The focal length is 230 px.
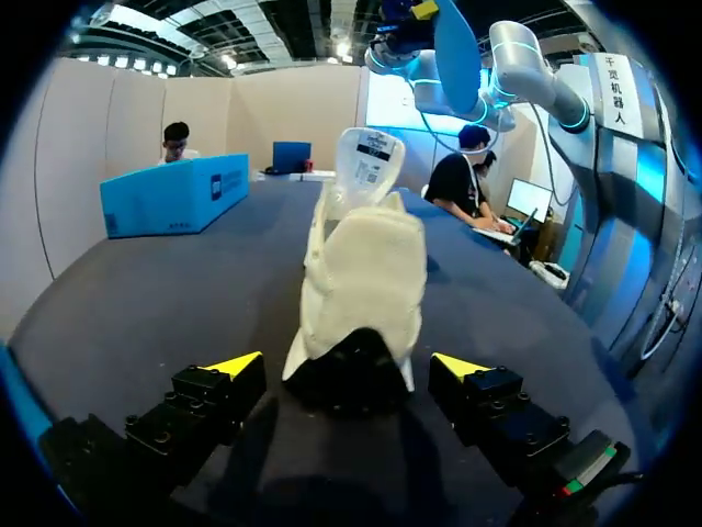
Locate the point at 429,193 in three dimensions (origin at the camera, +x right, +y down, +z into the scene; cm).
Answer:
(51.6, -48.1, 137.4)

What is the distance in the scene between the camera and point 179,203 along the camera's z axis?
0.334 meters

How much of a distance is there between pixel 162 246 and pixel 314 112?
7.315 ft

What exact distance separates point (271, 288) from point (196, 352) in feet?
0.375

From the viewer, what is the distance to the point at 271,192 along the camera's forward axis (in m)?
0.715

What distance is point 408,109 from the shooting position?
155.9 centimetres

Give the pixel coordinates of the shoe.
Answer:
(362, 276)

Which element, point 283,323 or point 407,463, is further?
point 283,323

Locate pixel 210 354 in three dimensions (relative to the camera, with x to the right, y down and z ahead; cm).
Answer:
(-11.4, 7.0, 15.7)

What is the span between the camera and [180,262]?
274mm

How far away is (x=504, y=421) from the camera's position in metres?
0.046

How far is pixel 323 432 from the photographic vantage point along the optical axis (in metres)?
0.119

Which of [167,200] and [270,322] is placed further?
[167,200]

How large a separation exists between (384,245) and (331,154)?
2355mm

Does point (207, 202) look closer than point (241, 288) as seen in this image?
No

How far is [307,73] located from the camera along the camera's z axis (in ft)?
5.622

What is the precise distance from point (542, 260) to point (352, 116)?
101.18 inches

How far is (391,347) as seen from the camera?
112 mm
